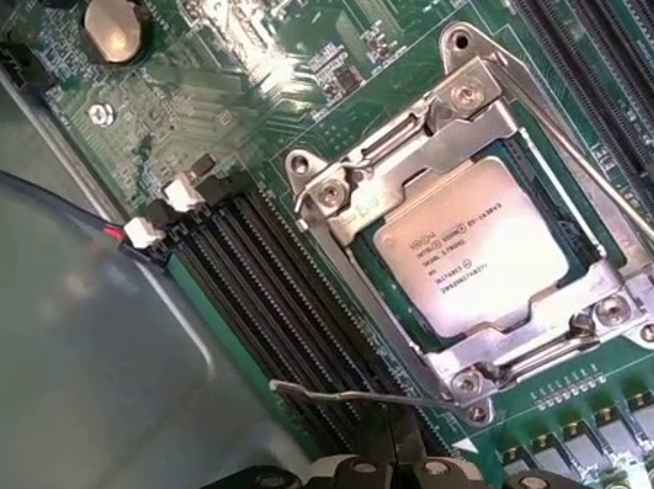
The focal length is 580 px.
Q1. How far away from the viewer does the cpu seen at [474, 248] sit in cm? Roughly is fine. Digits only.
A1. 16

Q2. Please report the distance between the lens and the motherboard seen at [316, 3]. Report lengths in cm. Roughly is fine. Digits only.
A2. 16

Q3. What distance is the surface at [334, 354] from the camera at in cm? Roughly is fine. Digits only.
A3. 19

